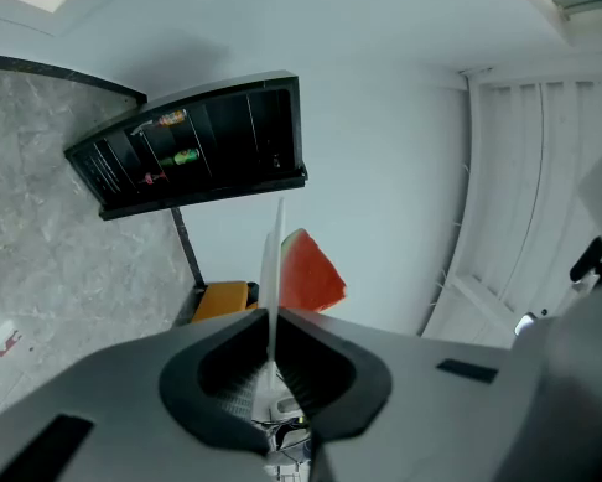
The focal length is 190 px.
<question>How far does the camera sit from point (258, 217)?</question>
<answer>1.45m</answer>
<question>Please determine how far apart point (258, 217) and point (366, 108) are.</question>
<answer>1.15m</answer>
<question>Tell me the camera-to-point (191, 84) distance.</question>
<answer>0.83m</answer>
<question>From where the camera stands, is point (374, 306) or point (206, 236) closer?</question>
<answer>point (206, 236)</answer>
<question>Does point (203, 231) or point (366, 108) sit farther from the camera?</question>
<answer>point (203, 231)</answer>
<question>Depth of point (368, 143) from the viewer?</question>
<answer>1.24m</answer>
